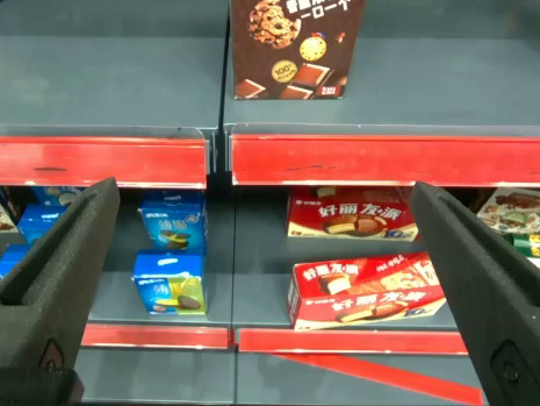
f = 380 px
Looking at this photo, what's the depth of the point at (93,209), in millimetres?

100 mm.

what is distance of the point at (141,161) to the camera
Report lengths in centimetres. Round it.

30 cm.

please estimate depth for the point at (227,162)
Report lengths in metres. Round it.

0.31 m.

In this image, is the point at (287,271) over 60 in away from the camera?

No.

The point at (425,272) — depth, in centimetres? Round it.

61 cm.

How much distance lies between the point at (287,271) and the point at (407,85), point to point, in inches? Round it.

17 in.

